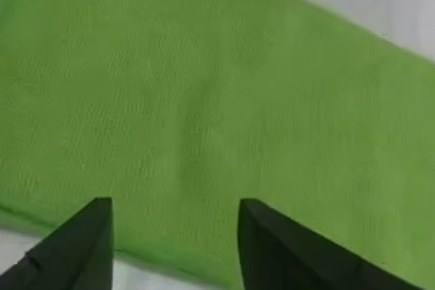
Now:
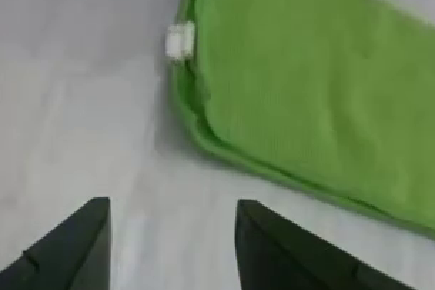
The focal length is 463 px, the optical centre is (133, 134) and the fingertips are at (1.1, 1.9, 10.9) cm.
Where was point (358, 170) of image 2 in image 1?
[208, 230]
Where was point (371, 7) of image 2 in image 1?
[273, 1]
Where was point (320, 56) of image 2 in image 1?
[179, 70]
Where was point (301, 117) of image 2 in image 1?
[126, 158]
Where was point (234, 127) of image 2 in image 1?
[10, 175]
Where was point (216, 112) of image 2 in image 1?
out of view
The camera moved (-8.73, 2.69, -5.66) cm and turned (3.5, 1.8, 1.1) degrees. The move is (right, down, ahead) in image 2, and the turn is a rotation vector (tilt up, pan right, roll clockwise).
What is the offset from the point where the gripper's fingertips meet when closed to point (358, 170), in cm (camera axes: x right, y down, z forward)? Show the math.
In image 1: (208, 230)
Lens distortion: small
Corrected for the turn = (208, 230) rotated by (-3.5, -1.8, -1.1) degrees = (196, 258)
Parallax in x = 196 − 358 = -162 px
Pixels from centre = 196 − 133 = 63 px
Depth = (focal length × move right − pixels from centre × move ahead) ÷ parallax = (463 × (-8.73) − 63 × (-5.66)) ÷ (-162) = (-4041.99 − (-356.58)) ÷ (-162) = -3685.41 ÷ (-162) = 22.7 cm
Right of the camera = (x − centre x) × depth ÷ focal length = (358 − 133) × 22.7 ÷ 463 = 11.0 cm
Down from the camera = (y − centre y) × depth ÷ focal length = (170 − 134) × 22.7 ÷ 463 = 1.8 cm
Offset = (right, down, depth) − fingertips = (11.0, 1.8, 22.7) − (1.1, 1.9, 10.9) = (9.9, -0.1, 11.8) cm
Between the fingers? no
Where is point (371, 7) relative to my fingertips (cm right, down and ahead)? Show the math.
In image 1: (273, 1)
Lens distortion: small
Corrected for the turn = (273, 1) rotated by (-3.5, -1.8, -1.1) degrees = (253, 30)
Parallax in x = 253 − 371 = -118 px
Pixels from centre = 253 − 133 = 120 px
Depth = (focal length × move right − pixels from centre × move ahead) ÷ parallax = (463 × (-8.73) − 120 × (-5.66)) ÷ (-118) = (-4041.99 − (-679.2)) ÷ (-118) = -3362.79 ÷ (-118) = 28.5 cm
Right of the camera ≈ 14.8 cm
Down from the camera ≈ -7.9 cm
Offset = (right, down, depth) − fingertips = (14.8, -7.9, 28.5) − (1.1, 1.9, 10.9) = (13.7, -9.8, 17.6) cm
Between the fingers? no
